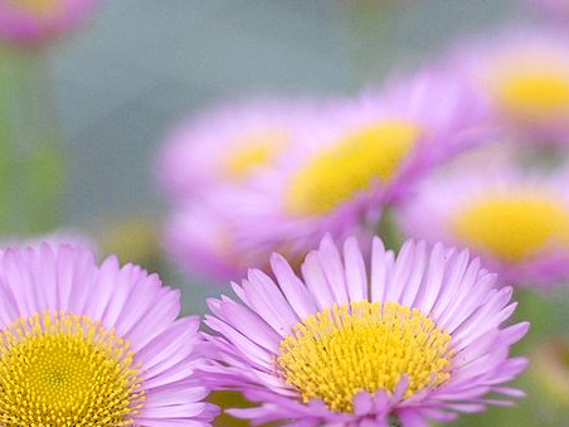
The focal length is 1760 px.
[request] Longest side of the yellow disc floret @ (363, 353) — how long? (Unit: millimeters)
[reply] 19 millimeters.
[request] Can you estimate how long the out-of-focus pink flower @ (358, 161) is? (Unit: millimeters)
[reply] 41 millimeters.
[request] For this image, determine the depth of the out-of-focus pink flower @ (358, 161). (Unit: millimeters)
[reply] 267 millimeters.
